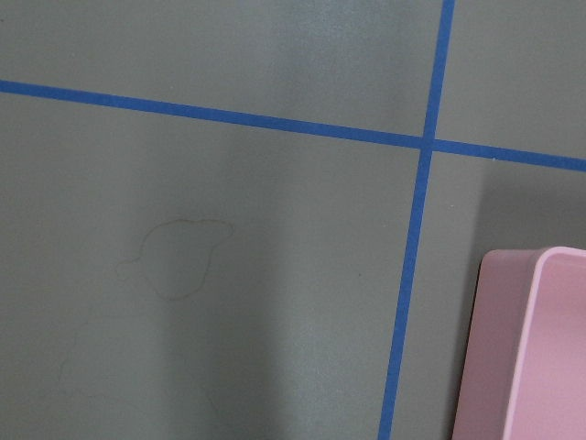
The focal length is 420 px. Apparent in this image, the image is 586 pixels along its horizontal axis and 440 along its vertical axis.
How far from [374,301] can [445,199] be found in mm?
104

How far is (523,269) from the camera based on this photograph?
0.885 feet

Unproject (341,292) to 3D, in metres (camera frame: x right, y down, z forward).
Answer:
(0.040, 0.063, 0.358)

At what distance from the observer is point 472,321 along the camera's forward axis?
349mm

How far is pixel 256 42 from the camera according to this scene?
1.175ft

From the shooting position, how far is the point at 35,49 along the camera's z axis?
364mm

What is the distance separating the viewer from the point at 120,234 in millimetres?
363

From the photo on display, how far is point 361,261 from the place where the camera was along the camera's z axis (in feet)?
1.171

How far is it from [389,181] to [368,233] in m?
0.047

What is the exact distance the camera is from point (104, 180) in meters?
0.363

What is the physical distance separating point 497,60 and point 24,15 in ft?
1.331

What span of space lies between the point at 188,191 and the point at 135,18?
154mm

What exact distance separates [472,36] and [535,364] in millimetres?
277

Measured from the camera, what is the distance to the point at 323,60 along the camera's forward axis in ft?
1.169

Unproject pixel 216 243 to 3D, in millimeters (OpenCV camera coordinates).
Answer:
(-66, 21, 361)

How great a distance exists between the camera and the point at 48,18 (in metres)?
0.364

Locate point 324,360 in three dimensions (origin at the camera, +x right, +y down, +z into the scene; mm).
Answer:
(26, 120, 359)

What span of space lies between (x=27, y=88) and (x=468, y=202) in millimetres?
389
